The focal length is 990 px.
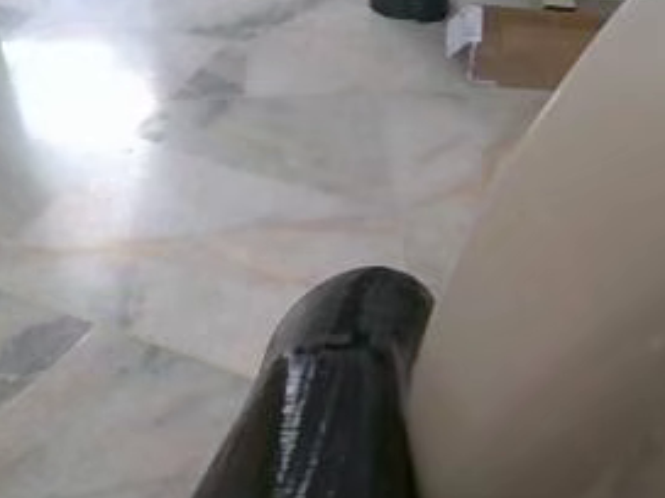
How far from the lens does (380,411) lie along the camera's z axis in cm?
6.8

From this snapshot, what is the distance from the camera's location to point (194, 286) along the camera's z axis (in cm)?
112.8

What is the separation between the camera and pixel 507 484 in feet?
0.202

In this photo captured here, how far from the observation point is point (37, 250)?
1179mm

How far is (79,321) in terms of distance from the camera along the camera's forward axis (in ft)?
3.579

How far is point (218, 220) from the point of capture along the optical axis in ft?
3.992

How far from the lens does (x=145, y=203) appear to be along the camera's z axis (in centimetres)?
124.3

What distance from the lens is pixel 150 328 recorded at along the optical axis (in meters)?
1.079

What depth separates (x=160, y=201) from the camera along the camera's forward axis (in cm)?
124.7
